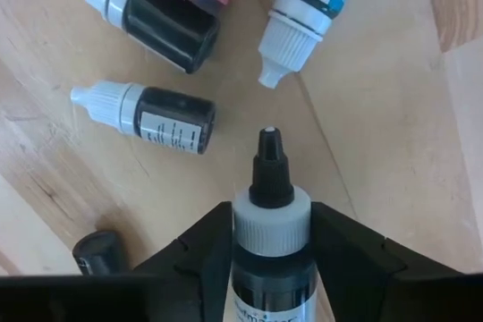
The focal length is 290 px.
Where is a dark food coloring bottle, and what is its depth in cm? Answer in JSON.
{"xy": [169, 25], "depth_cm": 8.2}
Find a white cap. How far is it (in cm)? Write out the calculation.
Location: (110, 99)
Edge pixels: (100, 122), (109, 81)
Apparent span = √((109 - 100)² + (122 - 81)²) = 42 px
True span ≈ 1.4 cm
Depth = focal length × true span / apparent span = 290 × 1.4 / 42 = 9.7 cm
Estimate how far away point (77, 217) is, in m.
0.137
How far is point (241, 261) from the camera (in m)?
0.094
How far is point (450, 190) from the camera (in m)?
0.116
